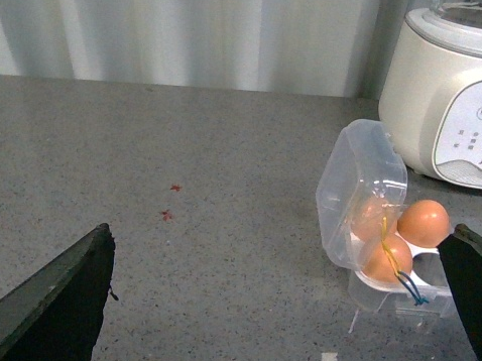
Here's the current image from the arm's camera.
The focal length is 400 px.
<question>Is the target, the box at 422,285, left or right of where the fingers are?</question>
<answer>right</answer>
<question>Is the gripper going to be short of the box at 422,285 even after moving 11 inches in the direction it points? Answer yes or no.</question>
<answer>no</answer>
<question>To aim the TCP right at the box at 422,285, is that up or down in the image?</question>
<answer>down</answer>
